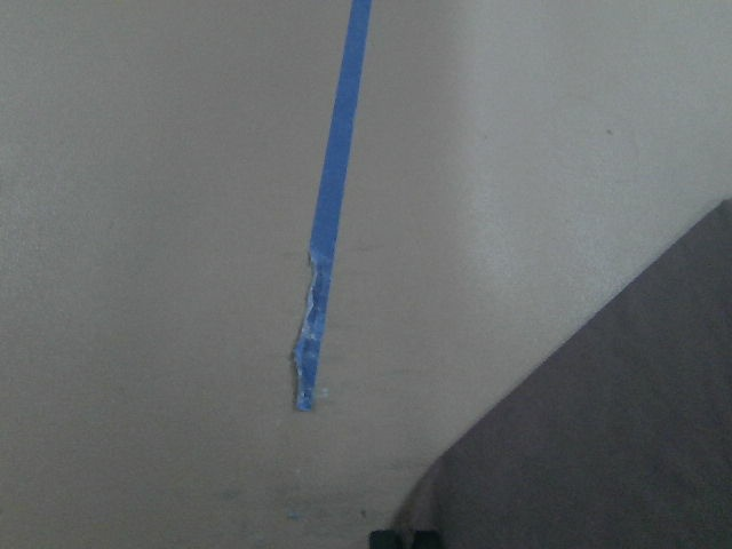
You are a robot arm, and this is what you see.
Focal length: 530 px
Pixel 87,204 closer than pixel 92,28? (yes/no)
yes
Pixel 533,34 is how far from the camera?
Roughly 271 millimetres.
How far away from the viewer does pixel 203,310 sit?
I'd say 188 millimetres.
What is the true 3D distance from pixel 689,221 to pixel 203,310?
Roughly 200 millimetres in a straight line.
